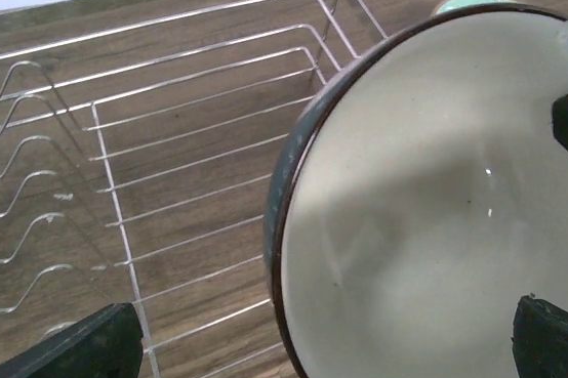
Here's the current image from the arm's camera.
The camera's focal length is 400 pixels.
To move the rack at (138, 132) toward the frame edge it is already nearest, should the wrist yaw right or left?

right

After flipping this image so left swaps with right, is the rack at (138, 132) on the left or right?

right

